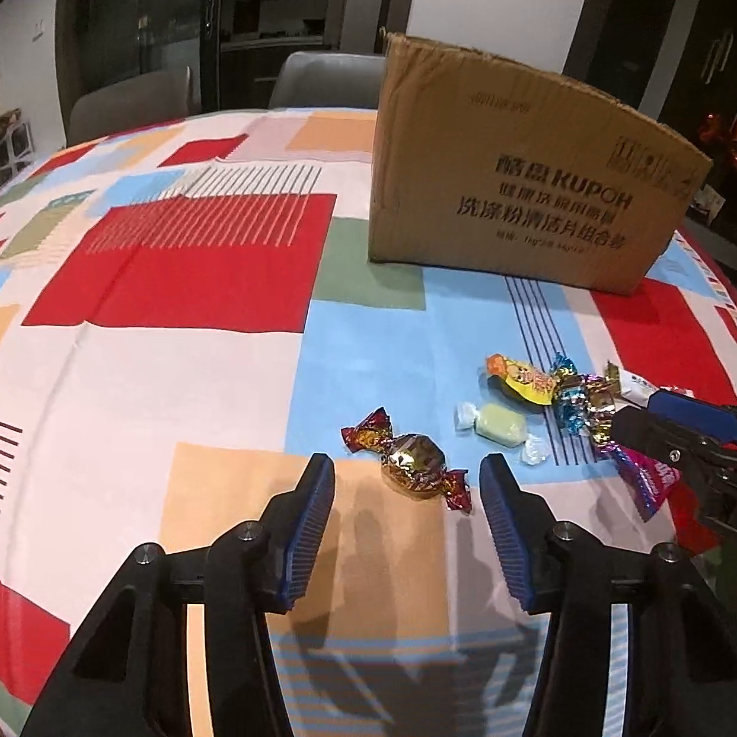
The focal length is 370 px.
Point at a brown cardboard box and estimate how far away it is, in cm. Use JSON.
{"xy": [507, 168], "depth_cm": 18.5}
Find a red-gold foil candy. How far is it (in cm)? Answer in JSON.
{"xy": [412, 459], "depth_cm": 15.0}
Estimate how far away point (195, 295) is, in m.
0.20
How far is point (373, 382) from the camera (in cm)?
18.7
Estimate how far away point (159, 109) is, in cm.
46.2
